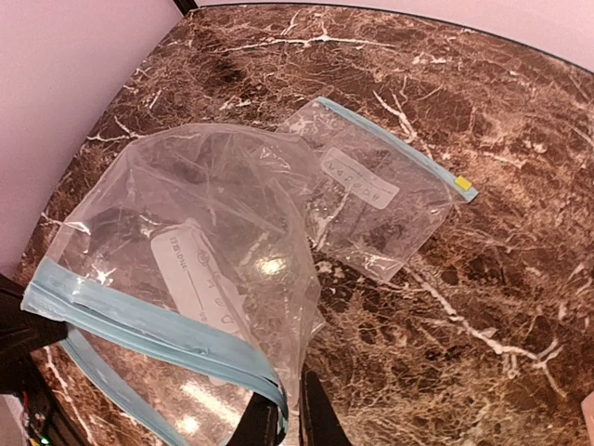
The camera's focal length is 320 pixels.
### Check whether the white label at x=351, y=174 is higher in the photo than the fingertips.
yes

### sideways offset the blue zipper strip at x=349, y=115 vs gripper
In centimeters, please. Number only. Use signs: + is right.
+6.4

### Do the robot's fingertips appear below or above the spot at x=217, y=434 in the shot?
above

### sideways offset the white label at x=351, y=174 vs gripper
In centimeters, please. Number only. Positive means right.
+5.9

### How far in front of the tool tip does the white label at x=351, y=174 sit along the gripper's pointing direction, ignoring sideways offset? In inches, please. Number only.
9.1

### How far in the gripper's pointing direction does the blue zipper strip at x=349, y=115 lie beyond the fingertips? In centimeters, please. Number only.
28.0

